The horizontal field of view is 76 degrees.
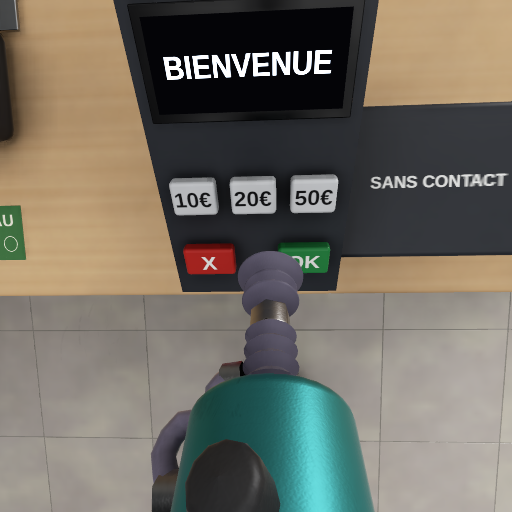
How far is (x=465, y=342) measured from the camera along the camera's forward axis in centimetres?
120.6

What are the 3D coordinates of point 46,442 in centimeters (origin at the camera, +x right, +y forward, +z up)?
(-85.8, 133.5, -76.4)

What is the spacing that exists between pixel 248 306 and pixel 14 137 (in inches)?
13.04

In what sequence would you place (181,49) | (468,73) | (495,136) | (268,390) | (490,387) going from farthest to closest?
1. (490,387)
2. (468,73)
3. (495,136)
4. (181,49)
5. (268,390)

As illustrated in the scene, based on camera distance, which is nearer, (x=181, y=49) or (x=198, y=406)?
(x=198, y=406)

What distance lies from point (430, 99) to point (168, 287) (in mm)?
299

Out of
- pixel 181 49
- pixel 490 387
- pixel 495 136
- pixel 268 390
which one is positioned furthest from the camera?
pixel 490 387

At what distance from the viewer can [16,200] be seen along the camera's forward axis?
0.320 m

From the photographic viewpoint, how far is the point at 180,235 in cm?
18.0

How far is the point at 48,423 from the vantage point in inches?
52.13

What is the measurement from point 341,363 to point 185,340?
602mm

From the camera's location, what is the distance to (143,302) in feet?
4.083

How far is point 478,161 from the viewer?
7.49 inches

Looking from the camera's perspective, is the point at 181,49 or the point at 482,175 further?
the point at 482,175

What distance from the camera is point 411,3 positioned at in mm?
283

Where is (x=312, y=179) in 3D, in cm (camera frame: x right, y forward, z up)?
(2.6, 15.1, 3.5)

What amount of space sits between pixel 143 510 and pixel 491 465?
1.402m

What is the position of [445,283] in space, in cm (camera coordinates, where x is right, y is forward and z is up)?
(18.1, 31.1, -2.6)

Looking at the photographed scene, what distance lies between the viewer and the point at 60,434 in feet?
4.355

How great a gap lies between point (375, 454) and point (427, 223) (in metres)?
1.390

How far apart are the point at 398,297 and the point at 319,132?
1182 mm

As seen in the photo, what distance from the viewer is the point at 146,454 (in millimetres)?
1321

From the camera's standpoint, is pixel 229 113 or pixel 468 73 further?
pixel 468 73
